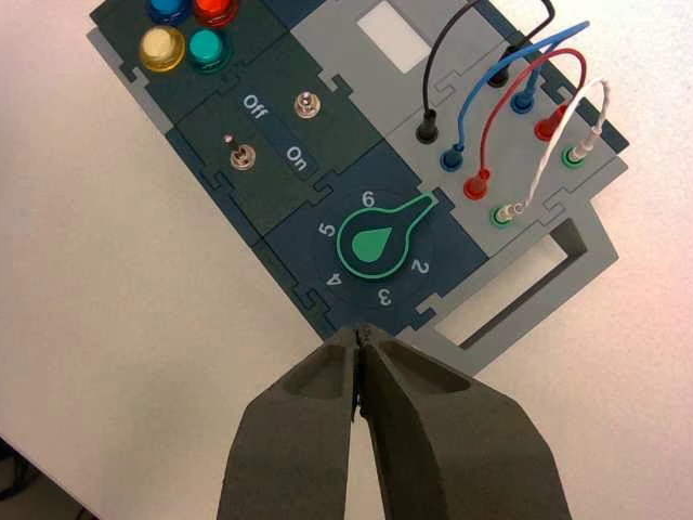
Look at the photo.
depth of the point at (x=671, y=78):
37.1 cm
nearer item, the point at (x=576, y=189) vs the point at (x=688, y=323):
the point at (x=576, y=189)
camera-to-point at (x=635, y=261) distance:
35.8 cm
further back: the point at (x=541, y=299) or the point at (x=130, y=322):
the point at (x=130, y=322)
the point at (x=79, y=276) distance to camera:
38.9 cm
